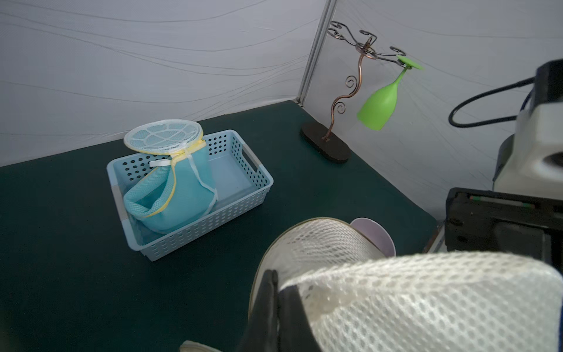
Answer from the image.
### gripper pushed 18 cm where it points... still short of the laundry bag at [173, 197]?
Yes.

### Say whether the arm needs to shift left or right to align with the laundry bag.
The laundry bag is positioned to the gripper's left.

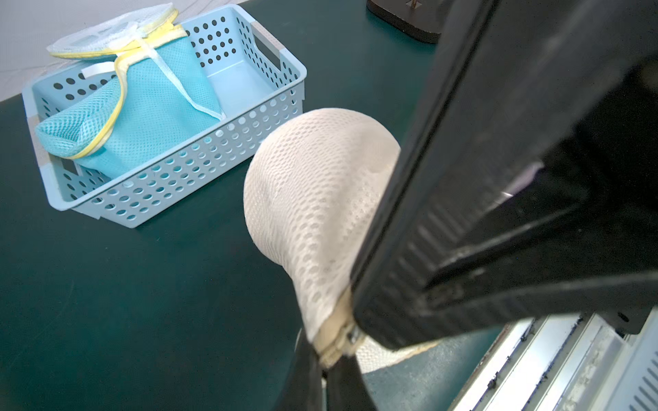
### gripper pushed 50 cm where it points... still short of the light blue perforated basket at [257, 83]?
No.

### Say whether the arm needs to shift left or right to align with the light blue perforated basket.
The light blue perforated basket is positioned to the gripper's left.

